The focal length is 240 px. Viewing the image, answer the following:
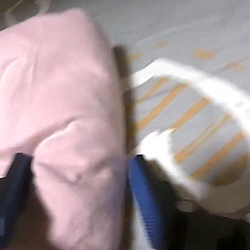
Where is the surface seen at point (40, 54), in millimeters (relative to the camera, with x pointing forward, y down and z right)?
(123, -39, -47)

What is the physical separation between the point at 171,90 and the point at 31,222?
11.0cm

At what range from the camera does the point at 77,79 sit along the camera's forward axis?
12.4 centimetres

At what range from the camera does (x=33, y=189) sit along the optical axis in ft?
0.327

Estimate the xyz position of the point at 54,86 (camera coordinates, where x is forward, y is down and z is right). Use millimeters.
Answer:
(120, -20, -36)

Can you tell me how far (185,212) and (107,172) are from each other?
0.043 m

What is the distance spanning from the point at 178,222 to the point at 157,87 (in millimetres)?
93

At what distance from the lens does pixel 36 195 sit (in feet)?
0.322

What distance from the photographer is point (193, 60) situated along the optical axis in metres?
0.150

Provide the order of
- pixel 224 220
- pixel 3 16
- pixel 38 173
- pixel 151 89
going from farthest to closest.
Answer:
pixel 3 16, pixel 151 89, pixel 38 173, pixel 224 220

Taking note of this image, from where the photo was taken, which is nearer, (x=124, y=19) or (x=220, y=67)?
(x=220, y=67)

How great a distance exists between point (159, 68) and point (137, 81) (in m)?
0.017

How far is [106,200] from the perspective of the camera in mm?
105

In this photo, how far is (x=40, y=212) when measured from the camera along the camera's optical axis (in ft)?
0.313

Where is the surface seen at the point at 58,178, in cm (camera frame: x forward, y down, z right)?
(10.2, 2.4, -2.9)

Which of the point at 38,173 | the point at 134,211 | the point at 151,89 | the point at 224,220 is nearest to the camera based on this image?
the point at 224,220

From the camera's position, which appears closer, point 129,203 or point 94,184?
point 94,184

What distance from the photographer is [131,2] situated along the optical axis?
0.605 ft

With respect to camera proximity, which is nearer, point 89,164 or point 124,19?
point 89,164

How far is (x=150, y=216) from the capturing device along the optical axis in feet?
0.280

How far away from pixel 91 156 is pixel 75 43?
6.6cm

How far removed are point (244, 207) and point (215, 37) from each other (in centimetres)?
10.9

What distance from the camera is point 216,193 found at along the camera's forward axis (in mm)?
115
